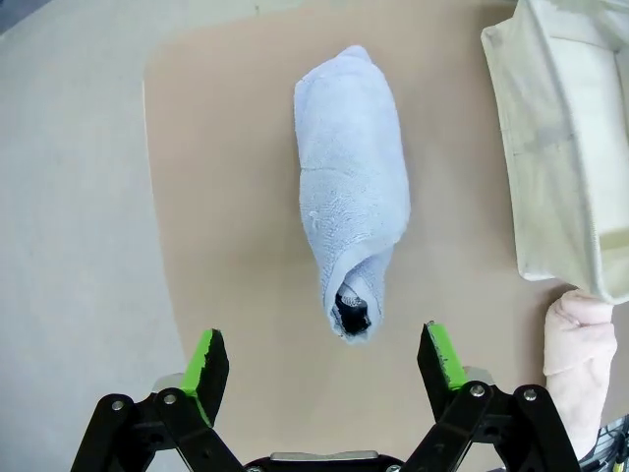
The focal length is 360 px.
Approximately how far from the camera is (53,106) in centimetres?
118.5

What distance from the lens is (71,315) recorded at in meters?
1.307

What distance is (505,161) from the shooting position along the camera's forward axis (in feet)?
1.068

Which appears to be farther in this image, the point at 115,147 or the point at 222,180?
the point at 115,147

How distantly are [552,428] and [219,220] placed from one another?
12.96 inches

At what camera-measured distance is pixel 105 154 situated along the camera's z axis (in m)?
1.195

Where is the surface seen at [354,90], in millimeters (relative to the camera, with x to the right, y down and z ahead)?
(33, -118, 265)

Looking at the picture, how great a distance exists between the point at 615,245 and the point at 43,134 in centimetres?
184.9

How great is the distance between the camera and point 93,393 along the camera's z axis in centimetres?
135.7

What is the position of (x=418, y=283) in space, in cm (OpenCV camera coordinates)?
(10.6, 4.4, 34.7)

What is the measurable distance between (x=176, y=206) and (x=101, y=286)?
1190mm

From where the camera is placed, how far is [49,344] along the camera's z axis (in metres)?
1.348

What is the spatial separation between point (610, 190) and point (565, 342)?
0.193 metres

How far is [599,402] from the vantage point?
0.265 m

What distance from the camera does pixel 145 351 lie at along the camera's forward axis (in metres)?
1.291

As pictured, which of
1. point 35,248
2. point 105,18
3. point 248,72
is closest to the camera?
point 248,72

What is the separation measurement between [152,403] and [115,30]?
1588 mm

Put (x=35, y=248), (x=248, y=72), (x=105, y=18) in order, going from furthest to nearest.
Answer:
1. (x=35, y=248)
2. (x=105, y=18)
3. (x=248, y=72)

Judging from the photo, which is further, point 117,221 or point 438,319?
point 117,221

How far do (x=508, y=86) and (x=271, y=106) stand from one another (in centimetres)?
23.3

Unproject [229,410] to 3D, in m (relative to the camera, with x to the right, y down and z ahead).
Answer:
(-0.098, 0.200, 0.377)

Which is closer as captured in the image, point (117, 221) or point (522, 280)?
point (522, 280)

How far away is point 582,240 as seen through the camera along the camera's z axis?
0.218 meters
